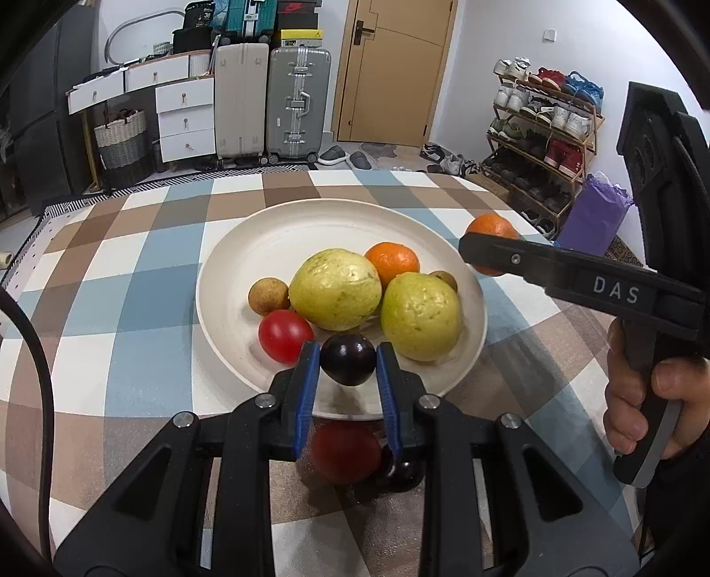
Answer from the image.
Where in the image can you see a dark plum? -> (349, 358)
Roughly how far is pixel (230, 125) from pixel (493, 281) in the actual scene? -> 77.6 inches
